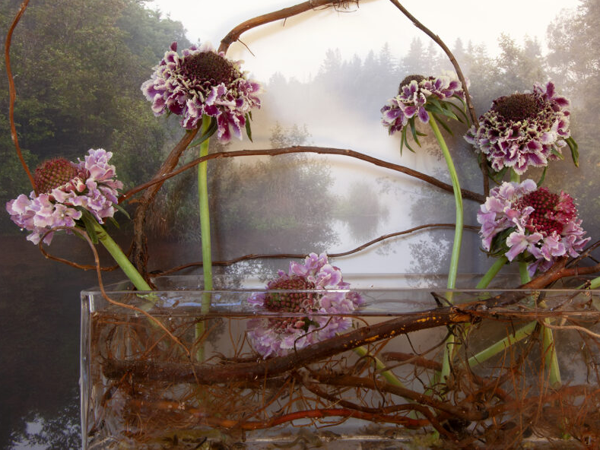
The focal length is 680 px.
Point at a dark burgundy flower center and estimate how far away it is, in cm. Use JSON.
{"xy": [547, 211], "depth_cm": 40.0}
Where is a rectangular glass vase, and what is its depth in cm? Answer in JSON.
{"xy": [379, 370], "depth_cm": 37.4}
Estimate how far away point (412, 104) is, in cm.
43.6
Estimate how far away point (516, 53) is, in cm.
49.0
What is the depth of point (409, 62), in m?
0.489
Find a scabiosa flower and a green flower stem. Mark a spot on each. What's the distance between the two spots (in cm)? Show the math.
Scabiosa flower: at (204, 90), depth ≈ 41.3 cm
Green flower stem: at (458, 241), depth ≈ 44.9 cm
Gap in the image plane ≈ 18.5 cm
Depth gap = 44.9 - 41.3 = 3.6 cm
Distance = √(gap in the image plane² + depth gap²) = √(18.5² + 3.6²) = 18.8 cm
